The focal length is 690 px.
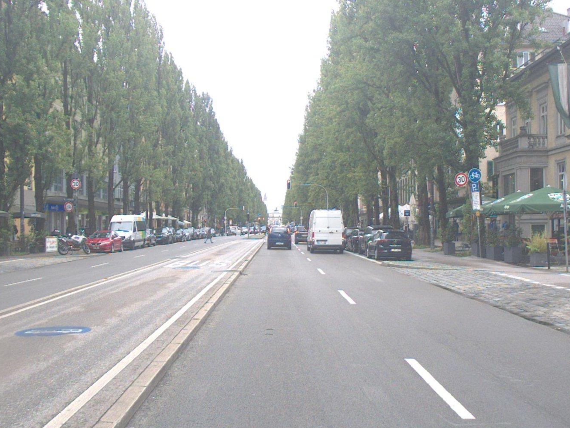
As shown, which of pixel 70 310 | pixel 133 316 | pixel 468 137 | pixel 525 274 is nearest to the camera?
pixel 133 316

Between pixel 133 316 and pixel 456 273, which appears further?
pixel 456 273

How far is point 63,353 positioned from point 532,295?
10396mm

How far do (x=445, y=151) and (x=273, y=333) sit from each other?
26403mm

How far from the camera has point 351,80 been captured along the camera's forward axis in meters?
50.4

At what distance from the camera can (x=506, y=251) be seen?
28.2 meters

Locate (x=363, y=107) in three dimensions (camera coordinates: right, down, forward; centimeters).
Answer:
(658, -844, 5794)

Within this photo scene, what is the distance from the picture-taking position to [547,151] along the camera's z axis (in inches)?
1637

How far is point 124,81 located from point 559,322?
5613cm

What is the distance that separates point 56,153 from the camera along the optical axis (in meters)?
40.8

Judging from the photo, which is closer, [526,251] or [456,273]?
[456,273]

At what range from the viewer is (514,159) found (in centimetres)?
4260

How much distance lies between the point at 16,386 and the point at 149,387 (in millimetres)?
1217

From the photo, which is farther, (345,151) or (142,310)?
(345,151)

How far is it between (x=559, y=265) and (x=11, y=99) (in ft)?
101

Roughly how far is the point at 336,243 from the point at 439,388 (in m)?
34.5

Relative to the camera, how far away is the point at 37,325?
1016 cm

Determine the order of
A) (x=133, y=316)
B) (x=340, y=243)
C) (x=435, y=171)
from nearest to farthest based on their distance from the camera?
(x=133, y=316), (x=435, y=171), (x=340, y=243)

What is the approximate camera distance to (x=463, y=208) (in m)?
34.7

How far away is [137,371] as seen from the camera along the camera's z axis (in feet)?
22.8

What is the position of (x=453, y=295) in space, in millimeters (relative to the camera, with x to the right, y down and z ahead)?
(3850, 1781, 15743)

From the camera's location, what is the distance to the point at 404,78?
116 ft

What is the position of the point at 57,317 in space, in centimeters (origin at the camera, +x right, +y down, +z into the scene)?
(-365, 159, 1116)
